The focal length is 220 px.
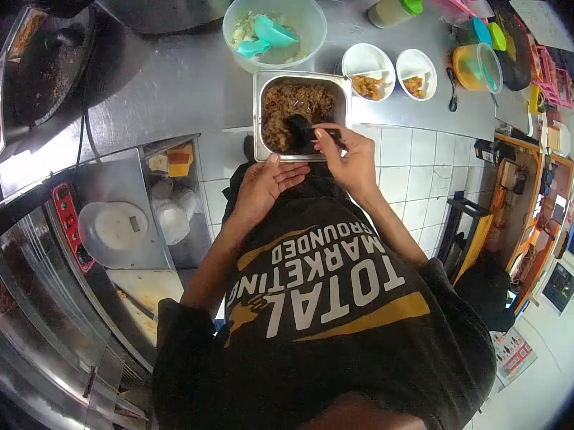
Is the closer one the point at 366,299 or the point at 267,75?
the point at 366,299

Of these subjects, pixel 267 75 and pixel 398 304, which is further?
pixel 267 75

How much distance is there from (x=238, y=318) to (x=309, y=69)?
0.463 meters

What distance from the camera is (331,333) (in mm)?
198

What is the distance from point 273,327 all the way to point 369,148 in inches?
10.53

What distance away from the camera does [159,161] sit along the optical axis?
903 mm

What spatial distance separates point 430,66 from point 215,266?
0.655 meters

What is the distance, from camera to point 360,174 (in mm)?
302

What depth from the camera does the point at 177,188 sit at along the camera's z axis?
3.385 ft

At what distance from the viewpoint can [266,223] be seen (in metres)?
0.379

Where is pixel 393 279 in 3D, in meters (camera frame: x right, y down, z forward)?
(0.127, 0.077, 0.235)

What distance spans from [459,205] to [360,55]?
201.1 cm

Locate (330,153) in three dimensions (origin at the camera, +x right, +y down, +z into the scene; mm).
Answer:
(64, -90, 313)

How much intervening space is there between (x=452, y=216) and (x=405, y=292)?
2.139 m

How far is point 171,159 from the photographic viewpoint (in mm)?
863

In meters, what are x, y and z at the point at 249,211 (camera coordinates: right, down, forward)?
(-0.060, -0.005, 0.359)

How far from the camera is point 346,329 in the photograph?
19.8 centimetres

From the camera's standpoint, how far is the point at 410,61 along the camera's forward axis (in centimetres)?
35.8

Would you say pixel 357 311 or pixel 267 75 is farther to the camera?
pixel 267 75

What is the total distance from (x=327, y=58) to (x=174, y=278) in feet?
2.306

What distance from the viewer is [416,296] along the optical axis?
0.695 ft
